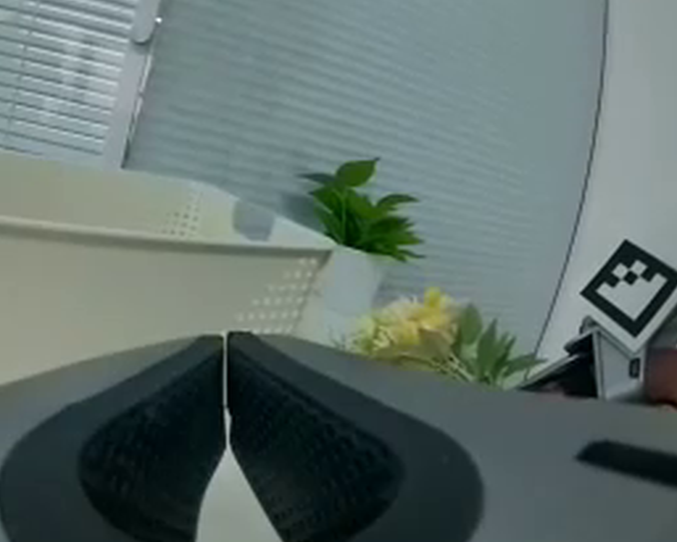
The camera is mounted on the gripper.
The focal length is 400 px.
The actual distance between pixel (127, 11) and the flowers near (428, 330) is close to 54.2 cm.
The camera is separated from the flowers near (428, 330) by 35.3 cm.
In camera coordinates, the basket near (46, 267) has a depth of 17.0 cm.
